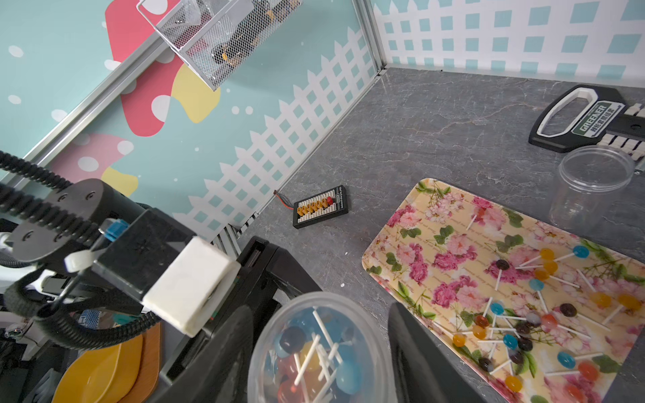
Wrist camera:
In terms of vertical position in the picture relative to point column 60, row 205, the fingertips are further down.
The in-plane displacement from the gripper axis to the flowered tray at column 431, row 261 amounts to 18.9 centimetres to the right and 17.4 centimetres down.
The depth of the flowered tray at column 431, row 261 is 38.0 centimetres.
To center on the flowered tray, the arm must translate right.
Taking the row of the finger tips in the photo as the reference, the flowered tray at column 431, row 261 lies above it.
